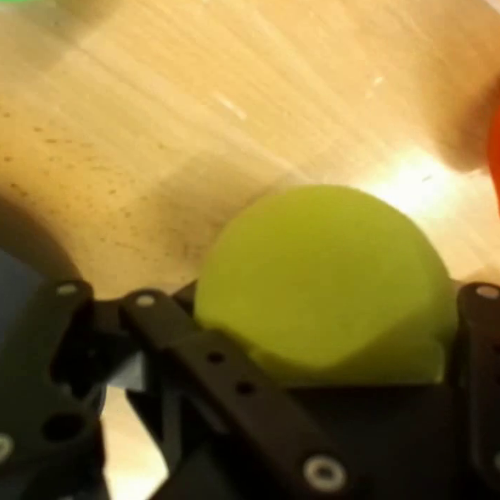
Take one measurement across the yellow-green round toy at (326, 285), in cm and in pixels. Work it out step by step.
True size ≈ 5.7 cm
Edge pixels: (197, 285), (454, 285)
Size in the image = 454 - 197 = 257 px
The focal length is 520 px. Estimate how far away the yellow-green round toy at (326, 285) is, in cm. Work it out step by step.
Depth = focal length · true size / size in the image = 520 · 5.7 / 257 = 11.5 cm
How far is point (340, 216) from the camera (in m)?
0.119
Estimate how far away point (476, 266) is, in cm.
26.9
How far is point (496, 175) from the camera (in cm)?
20.4
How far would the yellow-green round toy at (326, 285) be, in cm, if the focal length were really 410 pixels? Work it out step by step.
Depth = focal length · true size / size in the image = 410 · 5.7 / 257 = 9.1 cm
